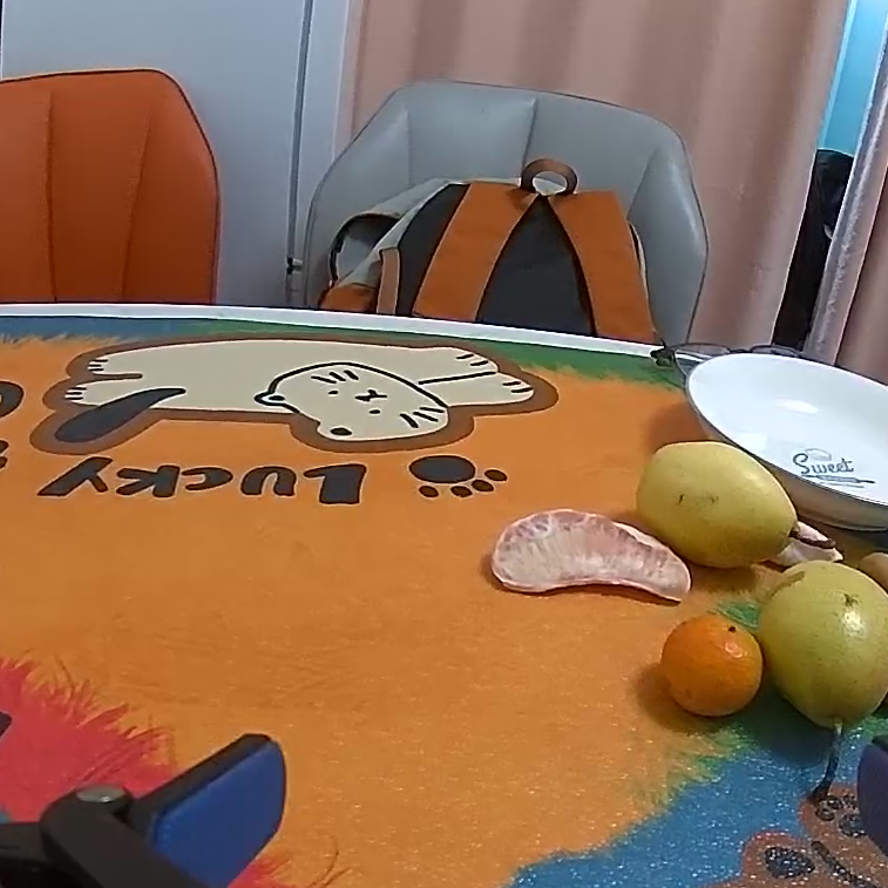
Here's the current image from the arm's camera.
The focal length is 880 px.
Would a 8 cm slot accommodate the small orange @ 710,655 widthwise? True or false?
True
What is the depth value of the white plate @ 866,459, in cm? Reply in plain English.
Looking through the camera, the white plate @ 866,459 is about 58.0 cm away.
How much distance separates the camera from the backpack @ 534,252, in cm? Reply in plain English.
The backpack @ 534,252 has a depth from the camera of 91.5 cm.
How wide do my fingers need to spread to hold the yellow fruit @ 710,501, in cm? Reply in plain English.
The real width of the yellow fruit @ 710,501 is roughly 7.9 cm.
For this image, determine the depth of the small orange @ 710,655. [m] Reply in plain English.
Along the camera's viewing axis, the small orange @ 710,655 is 0.344 m out.
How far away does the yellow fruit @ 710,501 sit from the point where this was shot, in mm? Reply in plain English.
In camera coordinates, the yellow fruit @ 710,501 has a depth of 417 mm.
